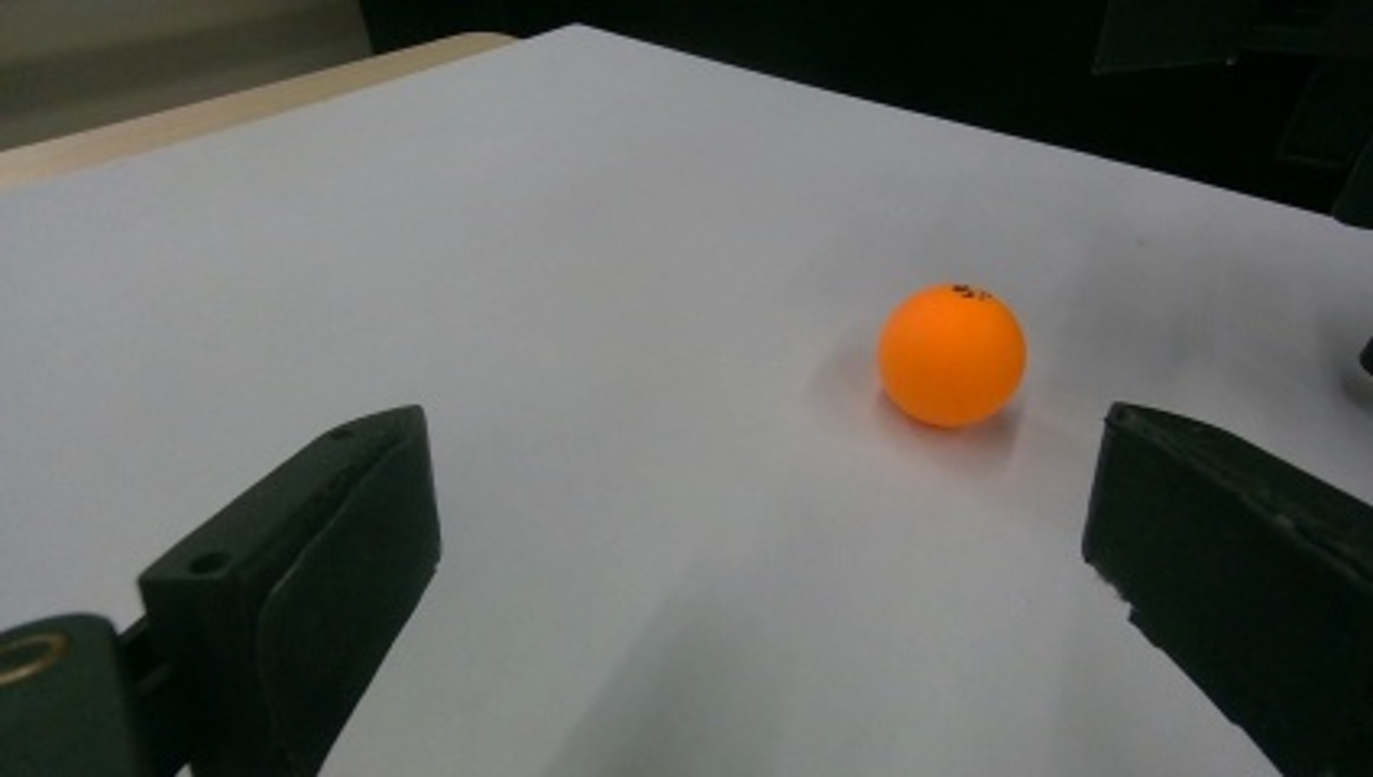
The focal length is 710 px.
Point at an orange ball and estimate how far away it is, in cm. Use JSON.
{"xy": [950, 348], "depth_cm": 18.4}
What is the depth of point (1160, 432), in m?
0.075
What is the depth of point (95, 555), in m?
0.161
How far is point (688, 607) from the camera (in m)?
0.161
